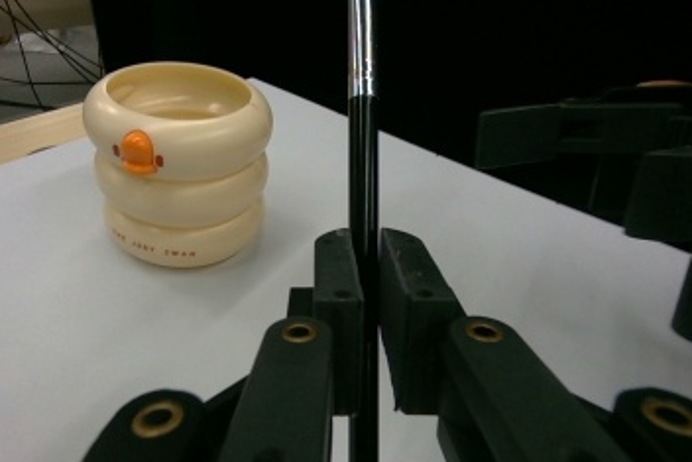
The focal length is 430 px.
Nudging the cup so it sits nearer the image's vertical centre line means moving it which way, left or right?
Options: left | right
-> right
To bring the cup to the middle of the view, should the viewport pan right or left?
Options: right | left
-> left
